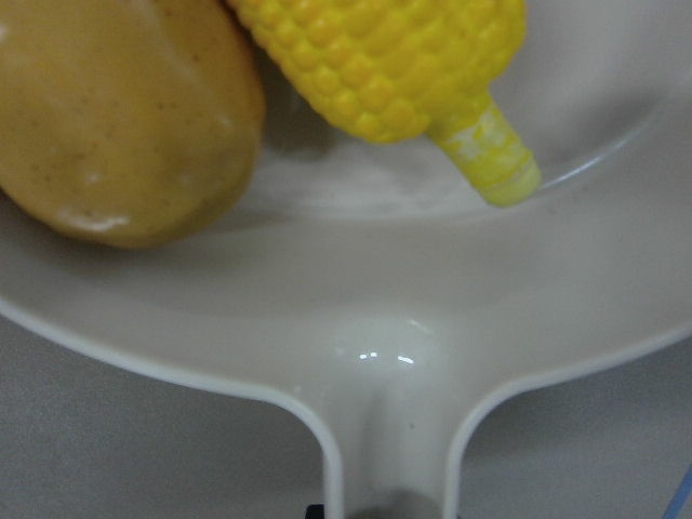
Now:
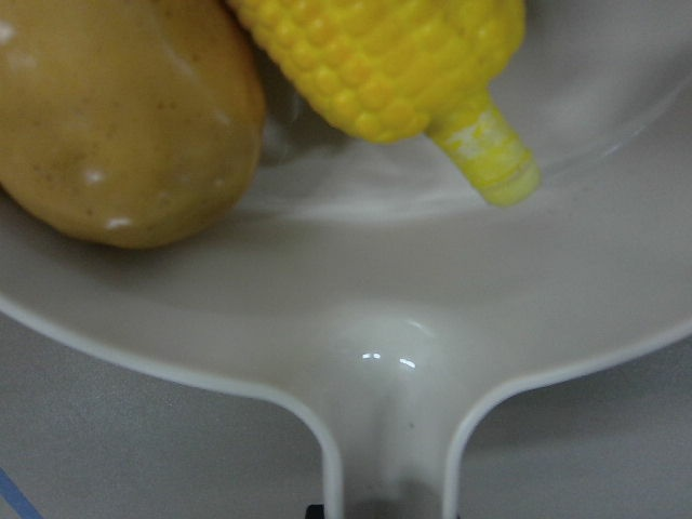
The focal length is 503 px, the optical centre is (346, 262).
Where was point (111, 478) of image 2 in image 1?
[32, 490]
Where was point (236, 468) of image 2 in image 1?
[176, 477]
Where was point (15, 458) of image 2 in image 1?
out of view
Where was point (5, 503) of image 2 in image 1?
out of view
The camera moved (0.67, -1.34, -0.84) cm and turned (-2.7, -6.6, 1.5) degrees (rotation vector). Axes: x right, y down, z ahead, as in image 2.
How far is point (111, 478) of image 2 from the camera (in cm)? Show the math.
In image 1: (32, 490)
Lens distortion: small
Corrected for the turn = (32, 490) rotated by (2.7, 6.6, -1.5) degrees = (118, 456)
Disparity in y = 456 - 478 = -22 px
Pixels from centre = 456 - 262 = 194 px
Depth = (focal length · move down - pixels from centre · move ahead) / disparity = (503 · (-1.34) - 194 · (-0.84)) / (-22) = (-674.02 - (-162.96)) / (-22) = -511.06 / (-22) = 23.2 cm
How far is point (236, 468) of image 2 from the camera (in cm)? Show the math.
In image 1: (176, 477)
Lens distortion: small
Corrected for the turn = (176, 477) rotated by (2.7, 6.6, -1.5) degrees = (246, 447)
Disparity in y = 447 - 468 = -21 px
Pixels from centre = 447 - 262 = 185 px
Depth = (focal length · move down - pixels from centre · move ahead) / disparity = (503 · (-1.34) - 185 · (-0.84)) / (-21) = (-674.02 - (-155.4)) / (-21) = -518.62 / (-21) = 24.7 cm
